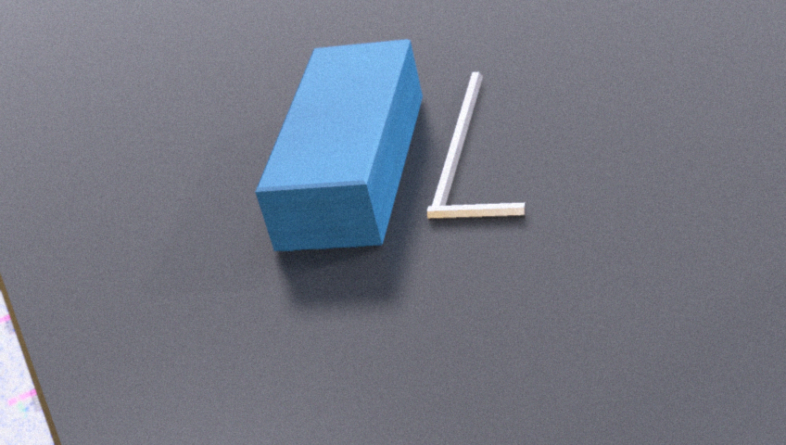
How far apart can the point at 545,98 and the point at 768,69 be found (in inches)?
2.84

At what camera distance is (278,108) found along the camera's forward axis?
47.7cm

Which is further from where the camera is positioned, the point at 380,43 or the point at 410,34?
the point at 410,34

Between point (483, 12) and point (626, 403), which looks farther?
point (483, 12)

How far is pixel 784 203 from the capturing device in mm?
378

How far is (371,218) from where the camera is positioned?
39.3cm

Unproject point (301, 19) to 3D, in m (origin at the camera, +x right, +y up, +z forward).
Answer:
(-0.036, 0.080, 0.529)

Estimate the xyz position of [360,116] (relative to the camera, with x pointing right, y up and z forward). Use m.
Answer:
(-0.010, 0.033, 0.415)

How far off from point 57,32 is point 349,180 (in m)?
0.23

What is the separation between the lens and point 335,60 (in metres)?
0.45

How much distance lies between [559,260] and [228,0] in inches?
9.29

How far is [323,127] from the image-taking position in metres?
0.41

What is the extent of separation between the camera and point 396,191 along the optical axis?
16.49 inches

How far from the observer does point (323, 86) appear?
434mm

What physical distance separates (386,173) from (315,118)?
0.03m

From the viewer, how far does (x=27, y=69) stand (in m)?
0.54

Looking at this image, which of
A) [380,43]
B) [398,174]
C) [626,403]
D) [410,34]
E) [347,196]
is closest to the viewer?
[626,403]
